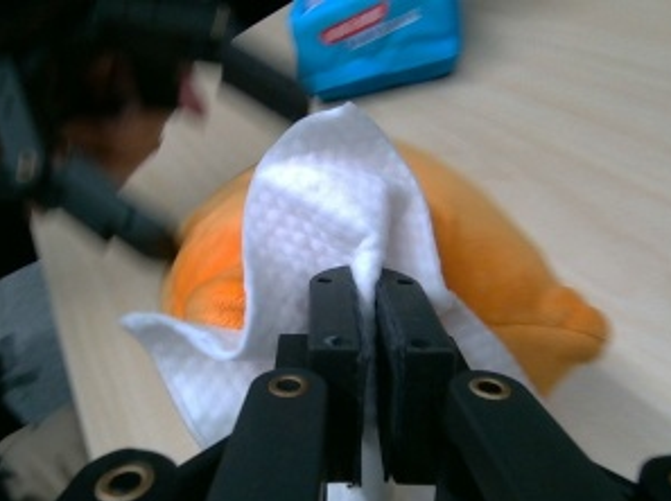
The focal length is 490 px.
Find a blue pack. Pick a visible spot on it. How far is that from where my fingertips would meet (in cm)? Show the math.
Where the fingertips would meet: at (350, 299), depth ≈ 11.2 cm
Blue pack: at (373, 44), depth ≈ 32.8 cm
Ahead = object depth − fingertip depth = 32.8 − 11.2 = 21.6 cm
Right of the fingertips ≈ 3.3 cm
Down from the fingertips ≈ -15.9 cm
Distance = √(ahead² + right² + down²) = √(21.6² + 3.3² + (-15.9)²) = 27.0 cm
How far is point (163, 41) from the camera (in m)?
0.180
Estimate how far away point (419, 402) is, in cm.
7.4
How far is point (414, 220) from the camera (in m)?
0.137
